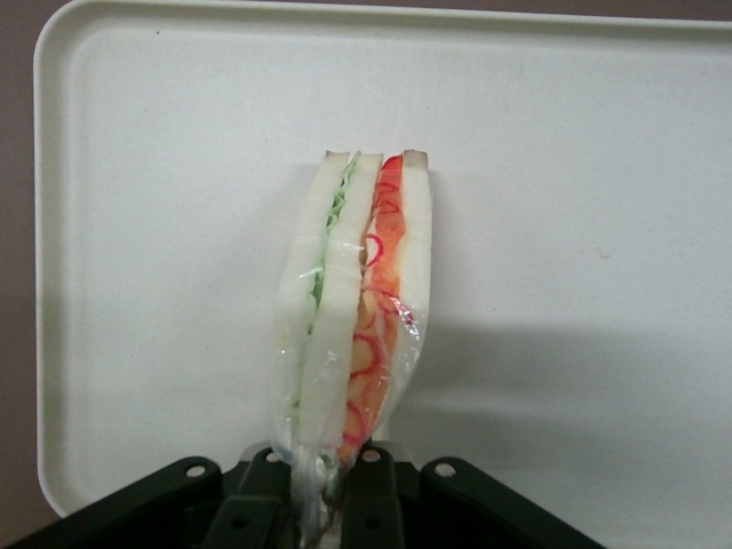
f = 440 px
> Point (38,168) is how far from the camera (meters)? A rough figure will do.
About 0.22 meters.
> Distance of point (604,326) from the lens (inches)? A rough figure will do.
About 9 inches.
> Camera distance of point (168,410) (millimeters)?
About 232 millimeters.
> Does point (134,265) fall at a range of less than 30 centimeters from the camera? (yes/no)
Yes.
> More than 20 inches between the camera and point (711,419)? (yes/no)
No.
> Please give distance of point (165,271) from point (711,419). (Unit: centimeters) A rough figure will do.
About 29 centimeters.
